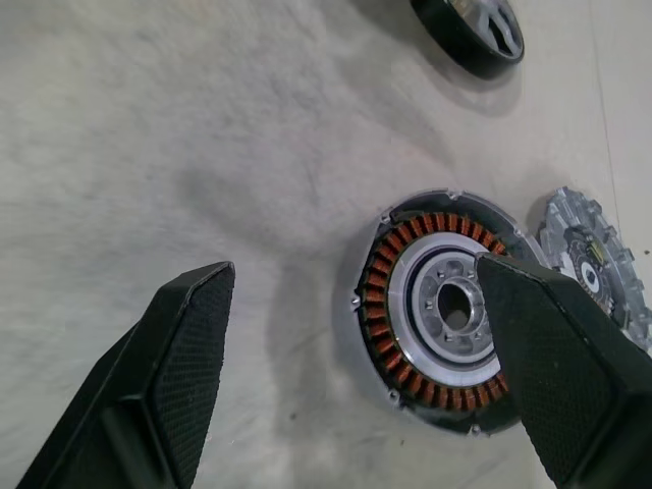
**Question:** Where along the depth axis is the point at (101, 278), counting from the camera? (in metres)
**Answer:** That's 0.125 m.

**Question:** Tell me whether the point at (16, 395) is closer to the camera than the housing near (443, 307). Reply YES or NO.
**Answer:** YES

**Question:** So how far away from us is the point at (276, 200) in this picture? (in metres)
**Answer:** Estimated at 0.158 m.

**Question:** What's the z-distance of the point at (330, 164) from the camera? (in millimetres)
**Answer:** Close to 172 mm.

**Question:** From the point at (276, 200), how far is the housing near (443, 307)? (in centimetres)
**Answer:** About 7.8 cm.

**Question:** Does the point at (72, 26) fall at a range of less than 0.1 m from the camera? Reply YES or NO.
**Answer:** NO

